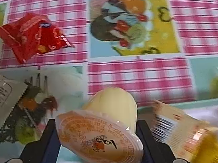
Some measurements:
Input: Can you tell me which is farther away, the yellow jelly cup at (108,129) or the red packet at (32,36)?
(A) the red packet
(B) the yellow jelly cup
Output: (A)
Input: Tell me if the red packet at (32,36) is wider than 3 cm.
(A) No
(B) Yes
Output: (B)
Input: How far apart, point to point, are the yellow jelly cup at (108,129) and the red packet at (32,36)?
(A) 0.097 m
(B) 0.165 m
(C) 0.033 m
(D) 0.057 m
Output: (B)
